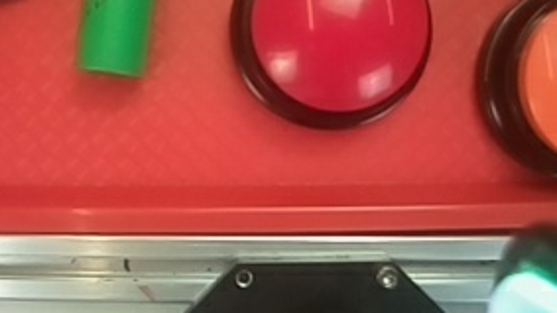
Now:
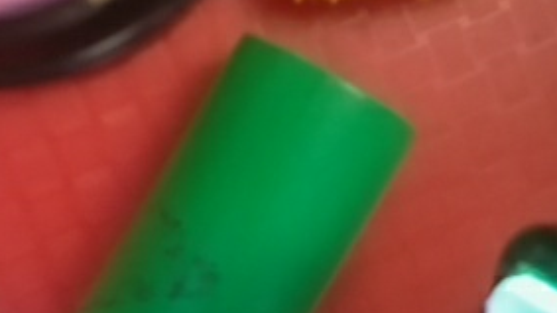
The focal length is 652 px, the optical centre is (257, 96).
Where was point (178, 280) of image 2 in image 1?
[96, 2]
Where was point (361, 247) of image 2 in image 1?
out of view
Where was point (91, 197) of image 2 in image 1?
[72, 14]
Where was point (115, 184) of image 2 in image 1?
[79, 5]
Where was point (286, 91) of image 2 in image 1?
out of view
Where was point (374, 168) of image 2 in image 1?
out of view
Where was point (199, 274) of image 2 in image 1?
out of view
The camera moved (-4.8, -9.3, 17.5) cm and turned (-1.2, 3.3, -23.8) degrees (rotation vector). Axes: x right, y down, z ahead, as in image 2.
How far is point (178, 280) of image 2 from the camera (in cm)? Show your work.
Match in image 1: (96, 2)
Lens distortion: small
Corrected for the turn = (96, 2) rotated by (1.2, -3.3, 23.8) degrees = (112, -79)
Shift in y = -79 − 280 = -359 px
Pixels from centre = -79 − 96 = -175 px
Depth = (focal length × move down − pixels from centre × move ahead) / shift = (652 × (-9.3) − (-175) × 17.5) / (-359) = (-6063.6 − (-3062.5)) / (-359) = -3001.1 / (-359) = 8.4 cm
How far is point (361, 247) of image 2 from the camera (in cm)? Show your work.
Match in image 1: out of view, so can't triangulate
Estimated depth ≈ 11.2 cm
